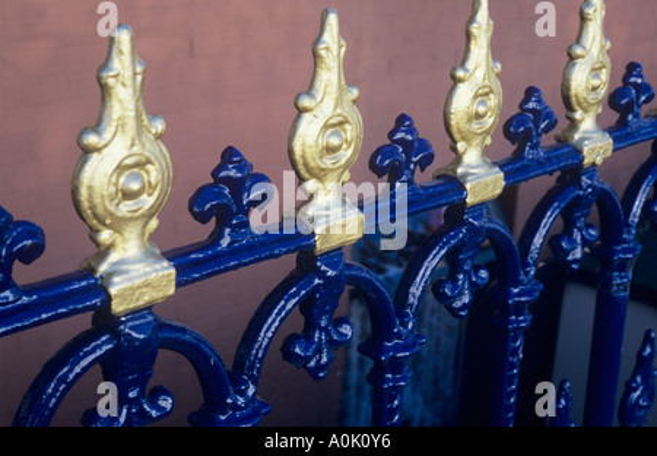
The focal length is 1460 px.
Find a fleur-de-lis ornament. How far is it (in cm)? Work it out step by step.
Position in the image: (124, 183)
Endpoints: (118, 28), (130, 309)
Size in pixels = √((130 − 118)² + (309 − 28)²) = 281 px
Real size ≈ 20.0 cm
Depth = focal length × real size / size in pixels = 1460 × 20.0 / 281 = 103.9 cm
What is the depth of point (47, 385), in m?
1.05
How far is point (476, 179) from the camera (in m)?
1.30
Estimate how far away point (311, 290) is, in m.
1.19
